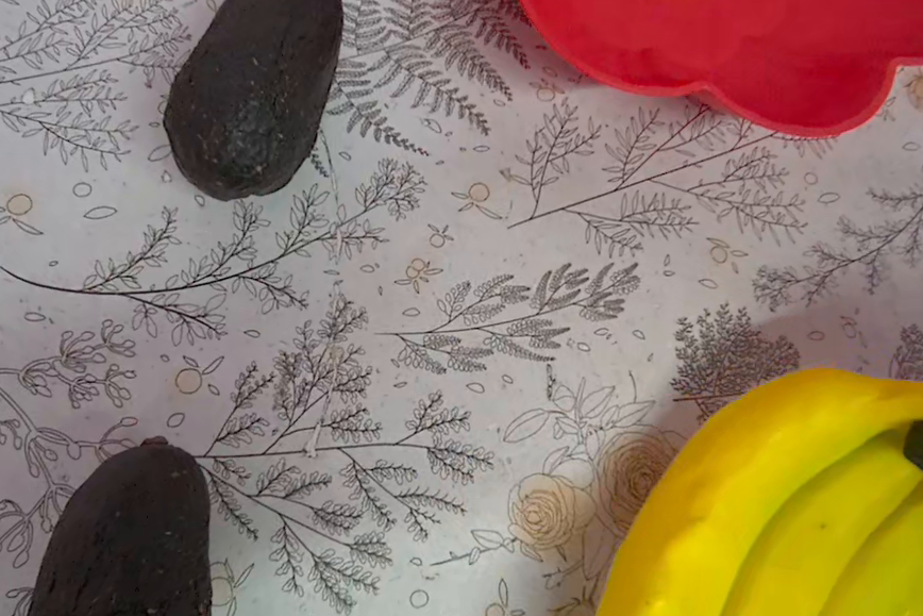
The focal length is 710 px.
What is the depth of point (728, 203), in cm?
30.7
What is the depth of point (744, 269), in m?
0.30
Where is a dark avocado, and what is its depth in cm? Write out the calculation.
Position in the image: (249, 92)
Opposite edges: (187, 60), (326, 101)
Span in pixels = √((326 - 187)² + (101 - 60)²) = 145 px
True span ≈ 4.8 cm
Depth = focal length × true span / span in pixels = 710 × 4.8 / 145 = 23.5 cm
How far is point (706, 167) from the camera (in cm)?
31.0
